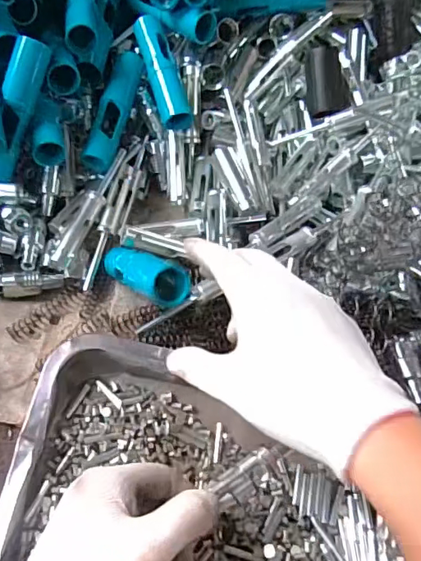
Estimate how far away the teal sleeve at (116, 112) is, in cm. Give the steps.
Edge pixels: (134, 51), (93, 172)
Real span ≈ 12.5 cm
Apparent span = sqrt((134 - 93)^2 + (172 - 51)^2) = 128 px
Focal length ≈ 500 px
Depth = focal length * real span / apparent span = 500 * 12.5 / 128 = 48.8 cm
